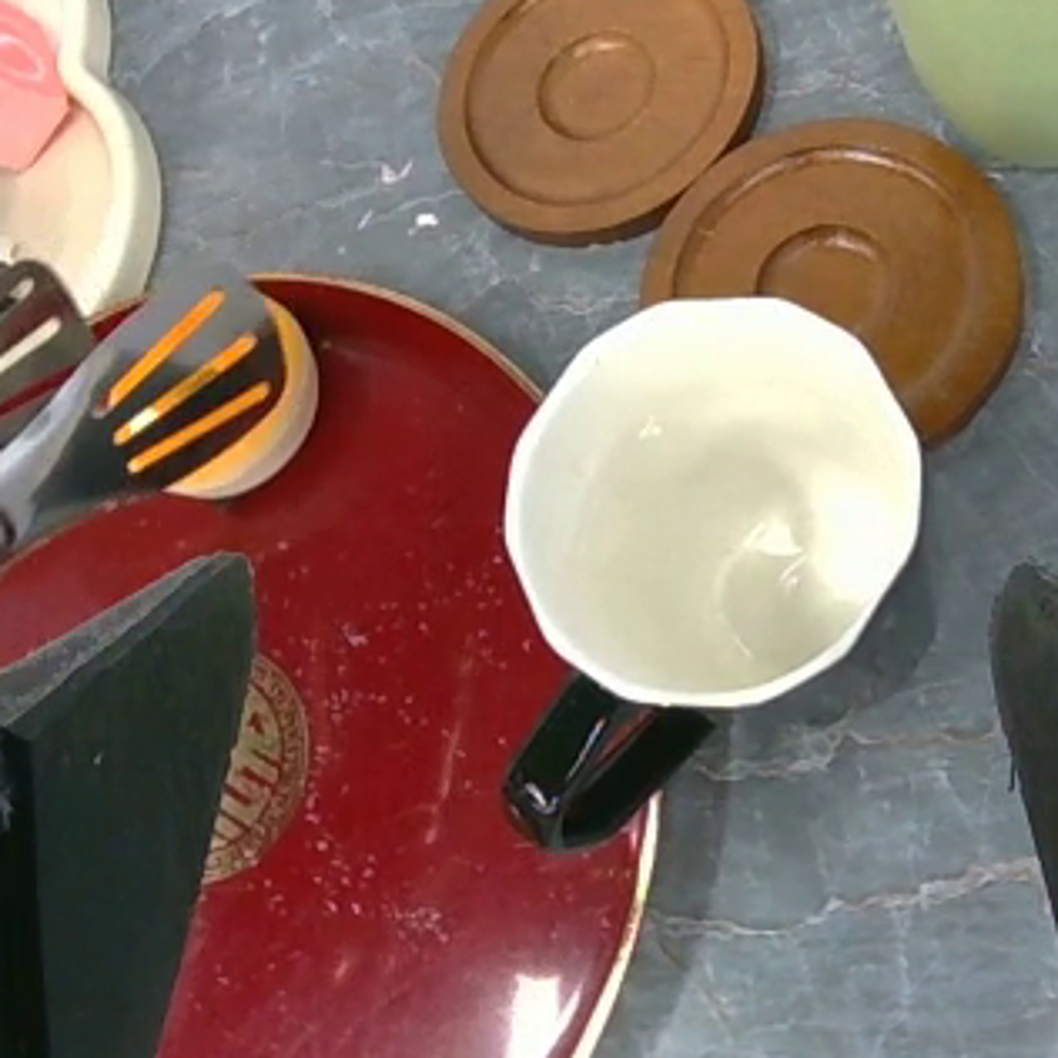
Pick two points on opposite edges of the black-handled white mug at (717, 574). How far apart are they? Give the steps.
Actual size ≈ 7.5 cm
Opposite edges: (520, 574), (898, 574)
Size in the image = 898 - 520 = 378 px
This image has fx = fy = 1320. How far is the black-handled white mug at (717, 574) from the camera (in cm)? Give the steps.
Distance = focal length × actual size / size in the image = 1320 × 7.5 / 378 = 26.2 cm
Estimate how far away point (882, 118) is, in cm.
39.9
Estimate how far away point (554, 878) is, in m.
0.35
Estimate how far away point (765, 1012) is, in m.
0.33
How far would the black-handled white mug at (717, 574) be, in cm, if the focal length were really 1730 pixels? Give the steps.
Distance = focal length × actual size / size in the image = 1730 × 7.5 / 378 = 34.3 cm
